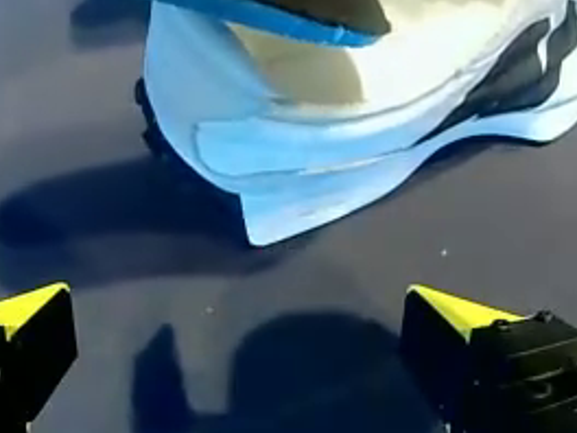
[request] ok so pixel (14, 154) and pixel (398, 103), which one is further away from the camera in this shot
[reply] pixel (14, 154)
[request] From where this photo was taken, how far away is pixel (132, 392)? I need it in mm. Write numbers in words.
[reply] one hundred ninety-two millimetres
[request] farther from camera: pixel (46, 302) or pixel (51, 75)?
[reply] pixel (51, 75)
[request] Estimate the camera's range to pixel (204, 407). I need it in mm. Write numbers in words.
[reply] one hundred ninety-one millimetres
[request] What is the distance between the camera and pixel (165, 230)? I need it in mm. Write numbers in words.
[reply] two hundred eight millimetres
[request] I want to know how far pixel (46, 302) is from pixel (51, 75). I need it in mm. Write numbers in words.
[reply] one hundred eighty-two millimetres
